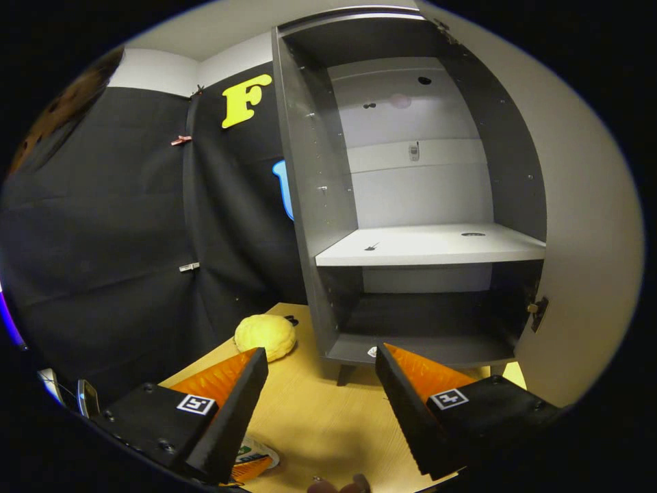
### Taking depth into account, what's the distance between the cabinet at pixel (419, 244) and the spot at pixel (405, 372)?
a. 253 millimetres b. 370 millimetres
a

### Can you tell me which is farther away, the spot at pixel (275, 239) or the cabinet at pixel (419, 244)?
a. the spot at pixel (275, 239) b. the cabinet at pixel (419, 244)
a

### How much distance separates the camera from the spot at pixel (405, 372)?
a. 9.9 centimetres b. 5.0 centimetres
a

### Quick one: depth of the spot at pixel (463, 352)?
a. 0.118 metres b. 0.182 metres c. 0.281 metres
c

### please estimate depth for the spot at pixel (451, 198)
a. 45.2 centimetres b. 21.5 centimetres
a

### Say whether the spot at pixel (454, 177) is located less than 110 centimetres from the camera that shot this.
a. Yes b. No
a

